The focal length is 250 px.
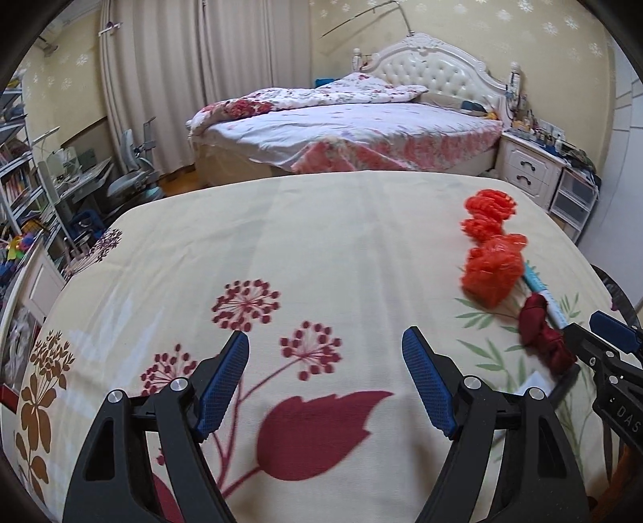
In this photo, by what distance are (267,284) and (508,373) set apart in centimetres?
20.6

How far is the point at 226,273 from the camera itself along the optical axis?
0.219 metres

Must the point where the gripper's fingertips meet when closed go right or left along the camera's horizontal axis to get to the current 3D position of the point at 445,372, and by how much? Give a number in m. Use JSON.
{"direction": "right", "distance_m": 0.045}

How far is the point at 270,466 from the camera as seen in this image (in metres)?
0.103

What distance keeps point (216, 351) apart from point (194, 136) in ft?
5.455

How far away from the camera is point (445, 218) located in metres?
0.268

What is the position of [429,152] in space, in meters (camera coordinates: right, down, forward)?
(0.405, -0.460, 0.822)

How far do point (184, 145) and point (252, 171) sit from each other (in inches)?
80.93

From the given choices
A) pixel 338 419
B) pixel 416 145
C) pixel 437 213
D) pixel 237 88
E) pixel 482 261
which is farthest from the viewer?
pixel 237 88

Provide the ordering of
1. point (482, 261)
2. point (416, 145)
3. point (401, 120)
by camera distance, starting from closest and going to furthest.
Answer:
point (482, 261) < point (416, 145) < point (401, 120)

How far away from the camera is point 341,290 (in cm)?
19.7

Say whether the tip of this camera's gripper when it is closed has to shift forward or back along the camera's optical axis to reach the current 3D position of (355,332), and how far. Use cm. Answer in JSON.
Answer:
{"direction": "forward", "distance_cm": 3.8}

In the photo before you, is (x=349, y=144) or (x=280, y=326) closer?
(x=280, y=326)

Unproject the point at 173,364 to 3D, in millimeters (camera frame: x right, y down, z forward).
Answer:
(-114, 70, 149)

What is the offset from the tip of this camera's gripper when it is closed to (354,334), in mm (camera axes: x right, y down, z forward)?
(21, 10, 37)

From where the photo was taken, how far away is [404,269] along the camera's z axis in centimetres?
21.1

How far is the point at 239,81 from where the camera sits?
2019 mm

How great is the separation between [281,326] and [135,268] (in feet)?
0.693

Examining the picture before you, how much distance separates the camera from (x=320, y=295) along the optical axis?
19.5 cm

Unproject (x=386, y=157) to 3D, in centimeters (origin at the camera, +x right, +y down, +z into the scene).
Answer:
(17.2, -31.6, 62.9)

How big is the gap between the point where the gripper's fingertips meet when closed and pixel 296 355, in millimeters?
39

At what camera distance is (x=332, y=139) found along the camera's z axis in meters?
0.499

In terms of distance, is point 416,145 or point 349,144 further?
point 416,145

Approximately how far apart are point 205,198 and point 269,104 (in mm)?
1042

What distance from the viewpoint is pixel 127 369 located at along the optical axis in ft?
0.460

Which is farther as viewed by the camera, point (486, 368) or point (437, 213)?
point (437, 213)

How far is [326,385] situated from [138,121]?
280.4 cm
